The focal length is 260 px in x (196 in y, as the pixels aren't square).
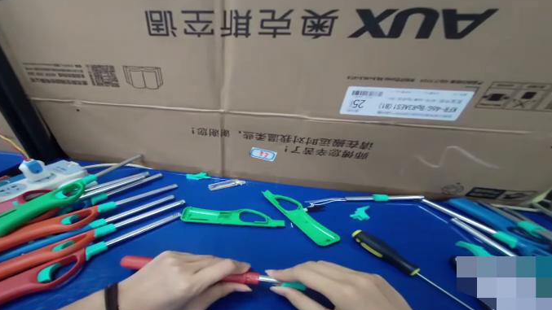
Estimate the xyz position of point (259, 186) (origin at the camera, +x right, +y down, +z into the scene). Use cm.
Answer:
(-3.2, 7.7, 47.1)

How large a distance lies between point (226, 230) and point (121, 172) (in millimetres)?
267

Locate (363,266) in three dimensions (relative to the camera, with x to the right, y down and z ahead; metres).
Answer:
(0.102, 0.179, 0.321)

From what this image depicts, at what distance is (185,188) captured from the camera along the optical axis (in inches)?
17.05

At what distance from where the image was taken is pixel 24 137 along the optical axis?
437 millimetres

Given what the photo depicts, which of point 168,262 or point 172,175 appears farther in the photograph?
point 172,175

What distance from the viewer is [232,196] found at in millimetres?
425

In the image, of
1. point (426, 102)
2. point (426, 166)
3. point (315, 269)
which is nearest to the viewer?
point (315, 269)

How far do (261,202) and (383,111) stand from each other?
0.24 metres

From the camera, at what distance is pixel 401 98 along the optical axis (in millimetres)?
376

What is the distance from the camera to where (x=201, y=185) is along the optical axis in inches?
17.78

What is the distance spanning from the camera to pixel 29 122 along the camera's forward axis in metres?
0.43

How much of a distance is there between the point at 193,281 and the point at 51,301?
16.7cm

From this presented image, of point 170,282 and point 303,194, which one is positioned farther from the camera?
point 303,194

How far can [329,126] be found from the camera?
409 millimetres

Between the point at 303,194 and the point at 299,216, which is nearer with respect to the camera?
the point at 299,216

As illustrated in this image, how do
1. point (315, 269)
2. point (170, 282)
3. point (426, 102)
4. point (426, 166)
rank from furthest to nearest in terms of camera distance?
point (426, 166), point (426, 102), point (315, 269), point (170, 282)

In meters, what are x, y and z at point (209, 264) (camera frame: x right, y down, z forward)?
(-0.062, 0.134, 0.225)

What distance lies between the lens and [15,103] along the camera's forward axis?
404 millimetres

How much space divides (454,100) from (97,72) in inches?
19.63

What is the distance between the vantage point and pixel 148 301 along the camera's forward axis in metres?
0.20

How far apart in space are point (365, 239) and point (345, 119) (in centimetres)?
21.8

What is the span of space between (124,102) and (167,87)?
0.09 metres
